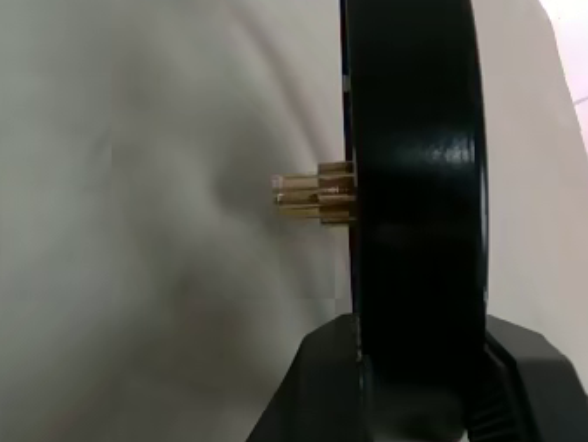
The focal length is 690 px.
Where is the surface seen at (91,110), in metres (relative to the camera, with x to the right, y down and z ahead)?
(-0.034, -0.018, 0.119)

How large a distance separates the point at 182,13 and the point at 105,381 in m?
0.088

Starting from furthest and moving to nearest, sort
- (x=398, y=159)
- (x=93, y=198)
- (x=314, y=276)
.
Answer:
(x=314, y=276) > (x=93, y=198) > (x=398, y=159)

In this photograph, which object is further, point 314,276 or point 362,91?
point 314,276

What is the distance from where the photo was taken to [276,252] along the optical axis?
0.496 ft

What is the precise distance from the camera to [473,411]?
84 millimetres

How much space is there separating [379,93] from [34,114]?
0.057 m

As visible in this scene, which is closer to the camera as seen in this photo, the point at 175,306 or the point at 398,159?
the point at 398,159

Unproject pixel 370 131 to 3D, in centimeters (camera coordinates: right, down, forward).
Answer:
(0.9, -1.0, 8.0)

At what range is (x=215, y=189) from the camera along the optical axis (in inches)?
5.55

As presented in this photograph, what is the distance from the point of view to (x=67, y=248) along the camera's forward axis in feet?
0.341

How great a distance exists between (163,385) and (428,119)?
0.061 meters

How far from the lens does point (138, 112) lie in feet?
0.425

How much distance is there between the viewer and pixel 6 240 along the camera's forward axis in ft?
0.314

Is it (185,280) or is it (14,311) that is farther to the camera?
(185,280)

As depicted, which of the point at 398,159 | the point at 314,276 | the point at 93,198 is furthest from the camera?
the point at 314,276

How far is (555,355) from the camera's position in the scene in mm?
78

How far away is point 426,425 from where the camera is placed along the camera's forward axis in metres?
0.087

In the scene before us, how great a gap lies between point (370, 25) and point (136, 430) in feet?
0.217

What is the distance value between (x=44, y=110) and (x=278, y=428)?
6.7 cm

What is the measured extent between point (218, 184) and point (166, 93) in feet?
0.067

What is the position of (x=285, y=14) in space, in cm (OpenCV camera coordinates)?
(-0.2, -5.8, 19.9)

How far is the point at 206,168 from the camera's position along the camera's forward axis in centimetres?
14.1
